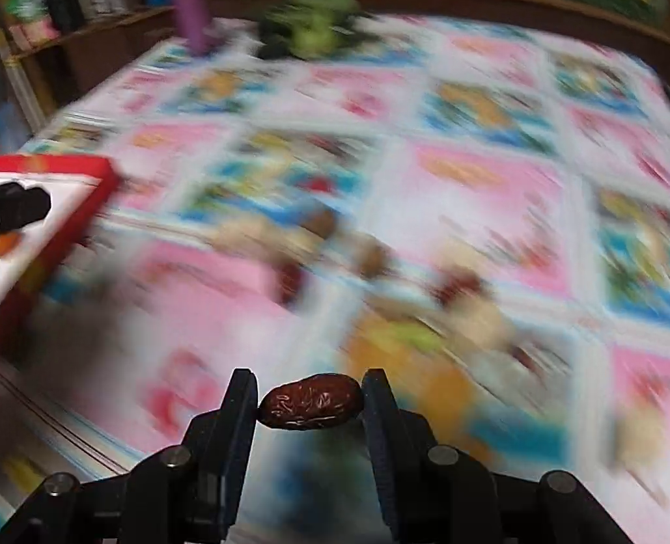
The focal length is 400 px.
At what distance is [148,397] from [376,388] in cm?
12.3

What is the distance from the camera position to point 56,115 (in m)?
1.597

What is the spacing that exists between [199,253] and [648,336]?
10.66 inches

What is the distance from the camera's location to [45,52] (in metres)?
1.432

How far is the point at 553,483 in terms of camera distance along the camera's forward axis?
66 mm

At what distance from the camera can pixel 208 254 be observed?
234 mm

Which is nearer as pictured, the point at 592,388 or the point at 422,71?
the point at 592,388

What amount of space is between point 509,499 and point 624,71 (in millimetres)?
573

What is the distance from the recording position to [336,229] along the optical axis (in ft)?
0.788

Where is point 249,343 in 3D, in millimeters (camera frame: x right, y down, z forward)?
(-42, 35, 191)

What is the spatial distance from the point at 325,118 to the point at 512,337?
245mm

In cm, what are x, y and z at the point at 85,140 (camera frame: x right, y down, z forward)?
(-27.8, -15.0, 37.1)

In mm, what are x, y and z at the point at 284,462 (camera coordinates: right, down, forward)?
(-20, 78, 150)

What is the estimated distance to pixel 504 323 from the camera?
0.188 metres

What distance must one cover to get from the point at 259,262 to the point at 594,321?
0.191 metres

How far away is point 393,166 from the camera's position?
279 millimetres

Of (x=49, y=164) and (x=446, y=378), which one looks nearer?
(x=446, y=378)

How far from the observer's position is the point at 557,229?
0.750ft

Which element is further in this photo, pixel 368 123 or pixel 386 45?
pixel 386 45

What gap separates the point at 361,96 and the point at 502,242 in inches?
8.46

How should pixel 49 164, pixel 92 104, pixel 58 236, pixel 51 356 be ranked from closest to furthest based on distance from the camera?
1. pixel 51 356
2. pixel 58 236
3. pixel 49 164
4. pixel 92 104

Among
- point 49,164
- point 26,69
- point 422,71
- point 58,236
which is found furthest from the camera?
point 26,69

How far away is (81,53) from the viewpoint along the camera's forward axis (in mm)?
1251
